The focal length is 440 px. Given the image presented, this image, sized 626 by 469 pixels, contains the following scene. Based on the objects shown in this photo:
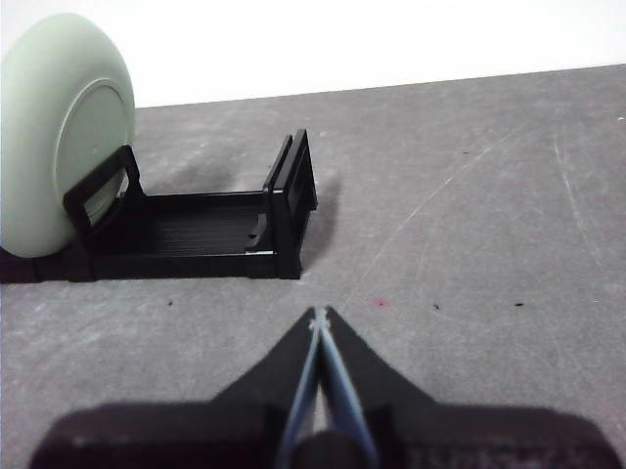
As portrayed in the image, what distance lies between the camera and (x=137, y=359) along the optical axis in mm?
293

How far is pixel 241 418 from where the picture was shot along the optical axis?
0.180ft

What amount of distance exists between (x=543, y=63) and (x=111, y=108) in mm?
645

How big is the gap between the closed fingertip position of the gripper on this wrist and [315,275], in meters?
0.213

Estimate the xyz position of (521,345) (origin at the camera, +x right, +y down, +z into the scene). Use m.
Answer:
(0.120, 0.067, 0.266)

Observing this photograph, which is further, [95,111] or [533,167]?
[533,167]

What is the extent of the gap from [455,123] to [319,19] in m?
0.296

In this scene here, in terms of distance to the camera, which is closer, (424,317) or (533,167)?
(424,317)

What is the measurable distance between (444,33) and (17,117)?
616mm

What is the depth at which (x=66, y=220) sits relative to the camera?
0.346 m

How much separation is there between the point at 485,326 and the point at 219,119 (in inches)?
21.50

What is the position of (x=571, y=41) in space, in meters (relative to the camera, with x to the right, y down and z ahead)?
(0.387, -0.296, 0.682)

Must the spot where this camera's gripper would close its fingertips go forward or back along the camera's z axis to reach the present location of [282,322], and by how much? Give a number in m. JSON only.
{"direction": "forward", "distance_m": 0.173}

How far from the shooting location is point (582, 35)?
2.215 feet

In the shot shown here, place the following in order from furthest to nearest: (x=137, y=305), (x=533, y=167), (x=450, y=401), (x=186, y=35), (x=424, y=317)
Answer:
(x=186, y=35)
(x=533, y=167)
(x=137, y=305)
(x=424, y=317)
(x=450, y=401)

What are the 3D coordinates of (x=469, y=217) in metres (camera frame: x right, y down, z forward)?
(0.130, -0.014, 0.385)

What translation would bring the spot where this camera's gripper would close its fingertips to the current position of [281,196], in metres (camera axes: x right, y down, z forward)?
(-0.028, -0.051, 0.174)

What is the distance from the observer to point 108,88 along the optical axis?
358 millimetres

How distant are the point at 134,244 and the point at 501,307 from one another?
311 millimetres

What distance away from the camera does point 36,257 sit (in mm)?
371

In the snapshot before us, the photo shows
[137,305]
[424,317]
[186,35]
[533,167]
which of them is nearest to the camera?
[424,317]

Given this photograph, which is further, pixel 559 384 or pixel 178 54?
pixel 178 54

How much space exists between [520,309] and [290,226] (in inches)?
6.54

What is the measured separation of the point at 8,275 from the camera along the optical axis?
0.380 metres

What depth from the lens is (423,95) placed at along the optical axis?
676mm

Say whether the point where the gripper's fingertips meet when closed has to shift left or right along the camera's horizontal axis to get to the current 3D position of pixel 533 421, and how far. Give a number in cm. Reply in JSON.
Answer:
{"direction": "right", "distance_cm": 2.7}

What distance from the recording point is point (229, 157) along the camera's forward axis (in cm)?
56.6
